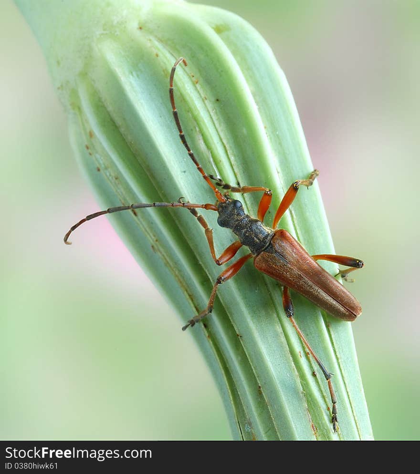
<question>How much distance separates the camera from point <236, 4> in millimetres?</question>
<answer>50 mm</answer>
<question>Let me check the distance from the longhorn beetle near <264, 249> to point <236, 4>. In millimetres, please.</question>
<answer>22 mm</answer>
<question>how far apart point <204, 287> and point <29, 314>
In millimetres, please.</question>
<answer>18 mm</answer>
<question>What's the depth of point <204, 287> in this frame in millimetres?</question>
<answer>37 mm</answer>
<question>Depth of the longhorn beetle near <264, 249> from the viewer in millimetres?</question>
<answer>38 mm</answer>
<question>i need the depth for point <29, 314>
In millimetres, please.</question>
<answer>49 mm</answer>
<question>Say the depth of point <223, 31>. In millimetres, please.</question>
<answer>35 mm</answer>
